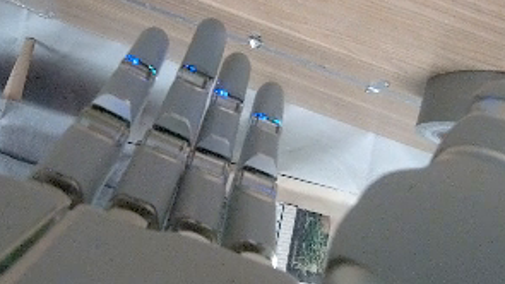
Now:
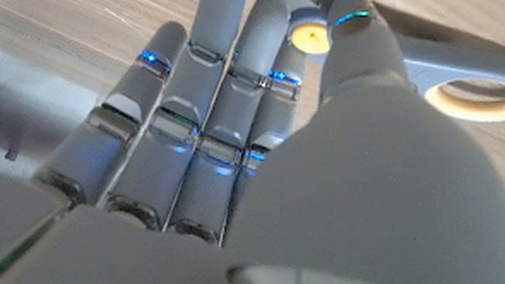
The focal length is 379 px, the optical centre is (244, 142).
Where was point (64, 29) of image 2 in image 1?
out of view
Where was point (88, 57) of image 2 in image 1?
[164, 4]
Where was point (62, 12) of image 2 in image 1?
out of view
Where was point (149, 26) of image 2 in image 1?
out of view
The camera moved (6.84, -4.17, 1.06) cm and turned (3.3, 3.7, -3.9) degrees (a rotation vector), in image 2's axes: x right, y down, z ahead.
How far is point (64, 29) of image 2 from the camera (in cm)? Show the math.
In image 1: out of view, so can't triangulate
Depth by eye ≈ 37.7 cm
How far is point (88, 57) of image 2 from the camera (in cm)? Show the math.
In image 1: (164, 4)
Lens distortion: small, but non-square pixels can throw off triangulation
Depth by eye ≈ 44.5 cm
